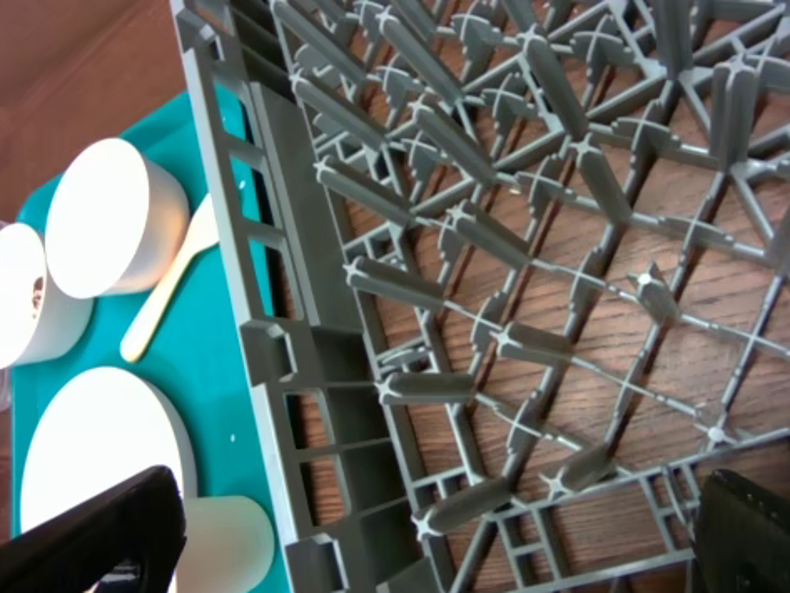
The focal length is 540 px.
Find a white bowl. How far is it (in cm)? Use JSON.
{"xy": [117, 209], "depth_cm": 38.6}
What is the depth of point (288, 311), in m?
0.36
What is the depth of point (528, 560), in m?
0.26
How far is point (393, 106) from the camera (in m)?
0.32
